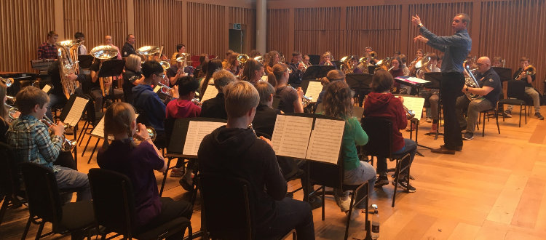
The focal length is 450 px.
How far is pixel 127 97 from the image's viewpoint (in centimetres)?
602

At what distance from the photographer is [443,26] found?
516 inches

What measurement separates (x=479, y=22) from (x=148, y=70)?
35.4 ft

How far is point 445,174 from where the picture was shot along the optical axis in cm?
511

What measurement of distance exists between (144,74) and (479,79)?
6.24m

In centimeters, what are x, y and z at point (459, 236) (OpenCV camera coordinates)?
(142, 89, 344)

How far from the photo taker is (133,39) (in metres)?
11.4

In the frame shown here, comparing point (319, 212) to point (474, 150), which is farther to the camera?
point (474, 150)

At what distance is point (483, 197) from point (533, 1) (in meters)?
9.71

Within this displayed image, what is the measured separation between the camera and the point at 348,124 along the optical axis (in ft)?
11.1

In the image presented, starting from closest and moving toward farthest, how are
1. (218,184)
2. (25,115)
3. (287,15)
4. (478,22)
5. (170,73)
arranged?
(218,184) → (25,115) → (170,73) → (478,22) → (287,15)

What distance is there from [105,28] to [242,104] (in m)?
10.7

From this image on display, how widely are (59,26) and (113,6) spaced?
166cm

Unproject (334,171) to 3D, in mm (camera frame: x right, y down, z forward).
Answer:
(460, 383, 3379)

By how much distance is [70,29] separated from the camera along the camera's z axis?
11.0 metres

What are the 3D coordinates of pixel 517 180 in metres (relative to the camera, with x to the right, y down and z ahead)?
(2.66, 0.65, 4.91)

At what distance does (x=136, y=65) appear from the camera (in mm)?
5754

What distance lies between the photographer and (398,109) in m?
4.21

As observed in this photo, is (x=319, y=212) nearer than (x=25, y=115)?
No

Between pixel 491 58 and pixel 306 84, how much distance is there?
8144 millimetres

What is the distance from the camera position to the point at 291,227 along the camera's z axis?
8.21 feet

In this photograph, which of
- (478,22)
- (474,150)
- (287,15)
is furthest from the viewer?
(287,15)
